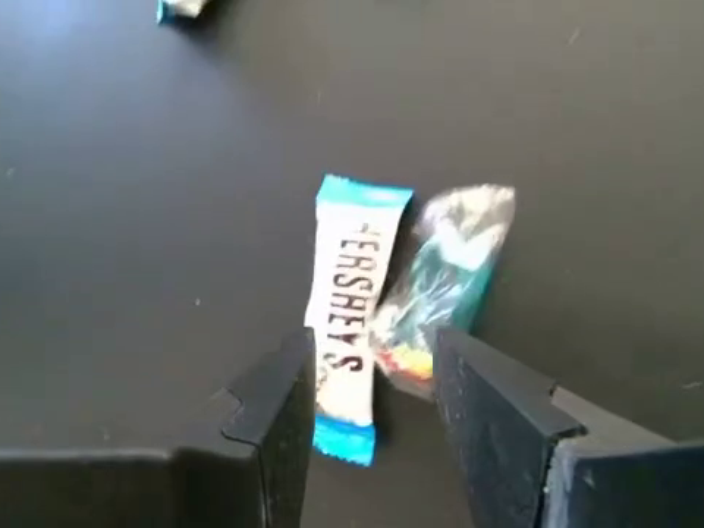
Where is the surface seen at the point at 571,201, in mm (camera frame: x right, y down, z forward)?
(68, -19, 149)

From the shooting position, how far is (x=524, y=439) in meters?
0.066

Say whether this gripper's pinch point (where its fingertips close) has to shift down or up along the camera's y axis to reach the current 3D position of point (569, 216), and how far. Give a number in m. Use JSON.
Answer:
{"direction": "up", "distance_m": 0.033}

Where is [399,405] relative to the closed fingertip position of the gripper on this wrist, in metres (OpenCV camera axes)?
(0.009, 0.030, 0.054)

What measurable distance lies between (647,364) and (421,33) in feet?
0.434

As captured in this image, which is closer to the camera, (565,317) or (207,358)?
(565,317)

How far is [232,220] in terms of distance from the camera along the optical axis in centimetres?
19.8

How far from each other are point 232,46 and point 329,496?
7.43 inches

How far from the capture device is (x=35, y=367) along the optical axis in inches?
9.27

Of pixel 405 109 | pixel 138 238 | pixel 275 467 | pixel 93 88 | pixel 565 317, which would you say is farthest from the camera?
pixel 93 88

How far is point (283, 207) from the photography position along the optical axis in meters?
0.188

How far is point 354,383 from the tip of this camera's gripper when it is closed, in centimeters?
5.4

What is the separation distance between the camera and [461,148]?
163mm

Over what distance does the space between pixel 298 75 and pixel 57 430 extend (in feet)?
0.665

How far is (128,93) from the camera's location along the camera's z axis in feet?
0.752

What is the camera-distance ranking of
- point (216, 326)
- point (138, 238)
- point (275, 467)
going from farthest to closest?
1. point (138, 238)
2. point (216, 326)
3. point (275, 467)

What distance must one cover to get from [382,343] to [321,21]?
5.14 inches

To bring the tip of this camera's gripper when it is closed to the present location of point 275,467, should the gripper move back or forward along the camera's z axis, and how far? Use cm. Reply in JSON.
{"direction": "back", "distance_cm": 4.6}

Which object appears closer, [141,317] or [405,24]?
[405,24]

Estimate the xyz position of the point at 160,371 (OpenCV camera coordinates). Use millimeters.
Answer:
(-84, 47, 205)

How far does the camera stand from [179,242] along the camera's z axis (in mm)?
207

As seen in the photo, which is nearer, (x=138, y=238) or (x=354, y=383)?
(x=354, y=383)

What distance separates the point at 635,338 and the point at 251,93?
16.8 cm

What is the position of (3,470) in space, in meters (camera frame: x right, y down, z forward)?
(-0.025, 0.015, 0.033)

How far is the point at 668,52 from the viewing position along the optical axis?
14.2cm

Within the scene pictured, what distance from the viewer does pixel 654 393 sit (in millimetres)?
135
